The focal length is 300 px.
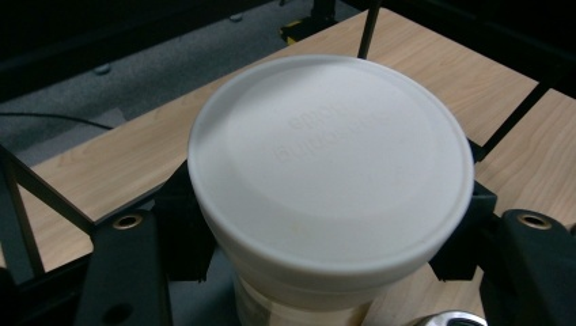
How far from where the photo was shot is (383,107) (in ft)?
0.256

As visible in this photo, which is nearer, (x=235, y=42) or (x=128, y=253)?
(x=128, y=253)

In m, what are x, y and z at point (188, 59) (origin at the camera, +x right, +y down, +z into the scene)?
(-0.633, -0.661, 1.860)

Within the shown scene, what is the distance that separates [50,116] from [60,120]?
0.045m

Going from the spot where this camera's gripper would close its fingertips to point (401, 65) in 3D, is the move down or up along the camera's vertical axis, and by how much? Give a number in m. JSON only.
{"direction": "up", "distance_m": 0.158}

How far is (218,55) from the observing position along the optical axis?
188.0cm

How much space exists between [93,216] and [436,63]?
0.526 m

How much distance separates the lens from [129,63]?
1.846m

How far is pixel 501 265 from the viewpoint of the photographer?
6.7cm

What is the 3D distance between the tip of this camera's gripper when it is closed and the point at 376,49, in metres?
0.456

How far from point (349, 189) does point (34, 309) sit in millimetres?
71

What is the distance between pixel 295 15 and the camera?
215.5cm

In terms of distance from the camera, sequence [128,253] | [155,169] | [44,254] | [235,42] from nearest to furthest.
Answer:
[128,253], [44,254], [155,169], [235,42]

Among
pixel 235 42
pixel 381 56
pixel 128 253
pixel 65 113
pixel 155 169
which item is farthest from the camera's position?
pixel 235 42

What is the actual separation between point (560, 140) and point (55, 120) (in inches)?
79.63

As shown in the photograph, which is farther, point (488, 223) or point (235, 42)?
point (235, 42)

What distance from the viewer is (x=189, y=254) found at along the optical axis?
0.079 metres

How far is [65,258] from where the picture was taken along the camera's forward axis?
27.9 cm

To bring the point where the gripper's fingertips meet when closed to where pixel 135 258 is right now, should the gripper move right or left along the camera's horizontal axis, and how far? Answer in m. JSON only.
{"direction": "left", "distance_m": 0.041}

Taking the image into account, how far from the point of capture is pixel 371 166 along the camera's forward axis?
6.6 centimetres

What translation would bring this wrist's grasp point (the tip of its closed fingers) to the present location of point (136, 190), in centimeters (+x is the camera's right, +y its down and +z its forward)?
(-18.1, 2.9, 21.9)

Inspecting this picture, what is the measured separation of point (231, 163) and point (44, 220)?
0.342 m

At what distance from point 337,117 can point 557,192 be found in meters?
0.374

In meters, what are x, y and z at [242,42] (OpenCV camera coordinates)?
(-0.306, -0.807, 1.966)

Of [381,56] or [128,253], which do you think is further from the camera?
[381,56]

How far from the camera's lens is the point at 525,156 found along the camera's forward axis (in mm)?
350

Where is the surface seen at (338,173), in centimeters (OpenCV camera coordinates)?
(1.1, 0.2, 6.5)
